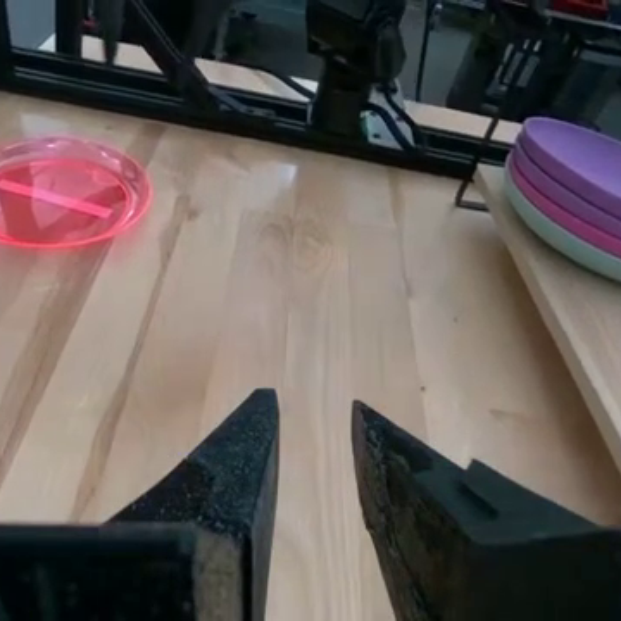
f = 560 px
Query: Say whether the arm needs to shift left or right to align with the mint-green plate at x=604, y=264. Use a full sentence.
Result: For alignment with the mint-green plate at x=604, y=264, the direction of travel is right.
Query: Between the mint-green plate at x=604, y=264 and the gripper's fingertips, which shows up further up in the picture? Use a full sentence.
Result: In the picture, the mint-green plate at x=604, y=264 appears further up.
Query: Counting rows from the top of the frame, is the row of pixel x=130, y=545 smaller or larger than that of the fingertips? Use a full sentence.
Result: The row number is larger for pixel x=130, y=545.
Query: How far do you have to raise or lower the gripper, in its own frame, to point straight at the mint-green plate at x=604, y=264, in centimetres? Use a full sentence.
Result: The gripper's vertical error to the mint-green plate at x=604, y=264, expressed in its own frame, is 4.7cm down.
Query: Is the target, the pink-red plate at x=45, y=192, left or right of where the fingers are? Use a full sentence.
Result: Aligning the TCP with the pink-red plate at x=45, y=192 requires a shift to the left.
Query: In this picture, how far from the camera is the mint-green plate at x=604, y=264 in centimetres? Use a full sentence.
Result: The mint-green plate at x=604, y=264 lies at roughly 38.6cm from the camera.
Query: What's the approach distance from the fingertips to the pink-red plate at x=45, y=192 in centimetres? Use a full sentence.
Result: Moving straight along its axis, the tool tip reaches the level of the pink-red plate at x=45, y=192 after 36.7cm.
